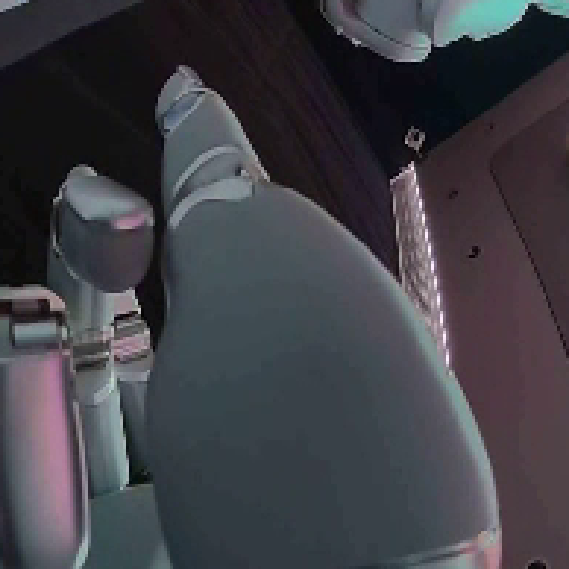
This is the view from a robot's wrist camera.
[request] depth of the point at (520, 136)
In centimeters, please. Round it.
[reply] approx. 252 centimeters
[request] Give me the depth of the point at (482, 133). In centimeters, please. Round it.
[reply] approx. 276 centimeters
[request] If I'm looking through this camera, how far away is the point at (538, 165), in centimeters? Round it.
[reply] approx. 232 centimeters
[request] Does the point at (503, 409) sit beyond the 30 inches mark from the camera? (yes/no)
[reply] yes
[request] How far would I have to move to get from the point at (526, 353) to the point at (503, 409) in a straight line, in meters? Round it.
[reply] approx. 0.26 meters
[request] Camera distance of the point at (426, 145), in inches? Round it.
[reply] approx. 119 inches
